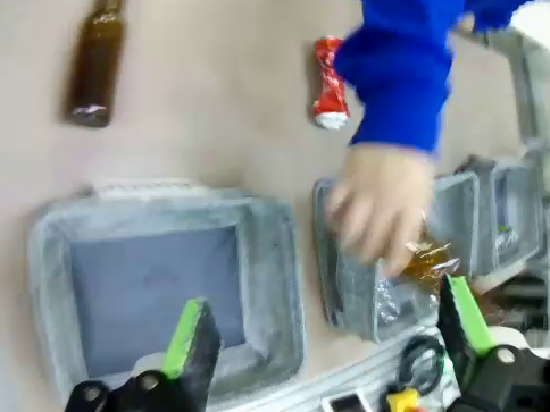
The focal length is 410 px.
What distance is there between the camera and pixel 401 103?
0.352 metres

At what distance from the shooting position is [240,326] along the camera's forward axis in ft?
1.684

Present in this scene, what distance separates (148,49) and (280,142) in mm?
213

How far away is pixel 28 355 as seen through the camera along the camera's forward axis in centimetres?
36.6

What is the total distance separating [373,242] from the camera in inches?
14.19

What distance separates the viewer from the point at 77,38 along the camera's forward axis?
40.1cm

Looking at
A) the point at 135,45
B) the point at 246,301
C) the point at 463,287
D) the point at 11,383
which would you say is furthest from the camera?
the point at 246,301

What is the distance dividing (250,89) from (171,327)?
1.037 ft

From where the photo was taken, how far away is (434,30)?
347mm

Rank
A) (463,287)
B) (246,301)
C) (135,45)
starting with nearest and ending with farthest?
1. (463,287)
2. (135,45)
3. (246,301)

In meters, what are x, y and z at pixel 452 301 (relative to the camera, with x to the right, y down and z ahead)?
(0.056, 0.031, 0.121)

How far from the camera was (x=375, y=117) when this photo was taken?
0.361 metres

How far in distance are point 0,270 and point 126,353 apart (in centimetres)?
16.7

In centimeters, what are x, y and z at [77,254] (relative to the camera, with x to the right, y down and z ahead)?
(-20.9, 5.2, 40.1)

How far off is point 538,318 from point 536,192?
1188 millimetres

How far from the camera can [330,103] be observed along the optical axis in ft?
1.849

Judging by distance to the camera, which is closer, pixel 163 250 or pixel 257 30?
pixel 163 250

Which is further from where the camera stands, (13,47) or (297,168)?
(297,168)

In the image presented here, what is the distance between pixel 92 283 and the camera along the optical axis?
411 millimetres

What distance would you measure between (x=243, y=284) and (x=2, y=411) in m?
1.146

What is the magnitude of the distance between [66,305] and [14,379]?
0.353 ft

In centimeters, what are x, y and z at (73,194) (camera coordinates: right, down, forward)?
(-21.5, -1.1, 40.4)
